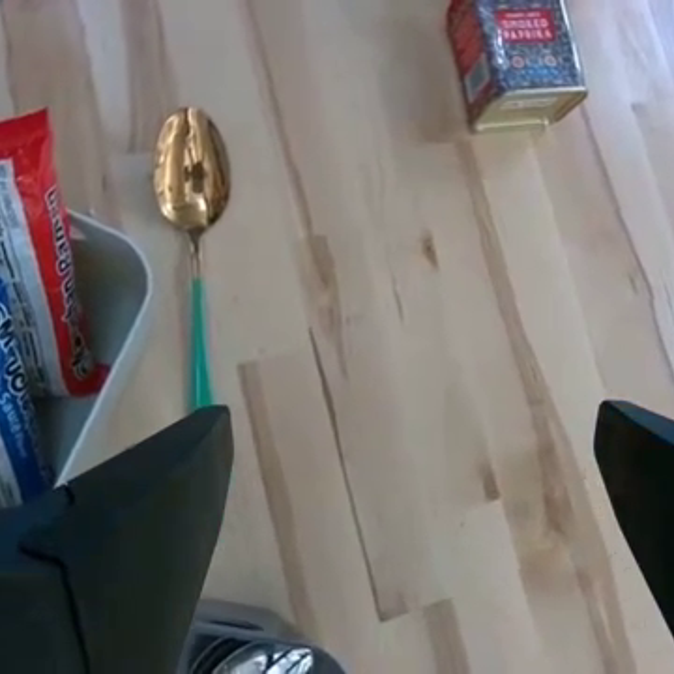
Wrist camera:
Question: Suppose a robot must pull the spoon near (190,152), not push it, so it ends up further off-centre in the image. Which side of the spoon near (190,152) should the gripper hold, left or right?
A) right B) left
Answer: B

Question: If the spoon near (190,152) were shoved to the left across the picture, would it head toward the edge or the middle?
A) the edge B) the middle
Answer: A

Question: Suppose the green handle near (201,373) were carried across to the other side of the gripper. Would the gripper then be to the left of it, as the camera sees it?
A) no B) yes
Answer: B

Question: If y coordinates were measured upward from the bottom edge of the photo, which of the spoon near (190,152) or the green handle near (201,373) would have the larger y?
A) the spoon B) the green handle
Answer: A

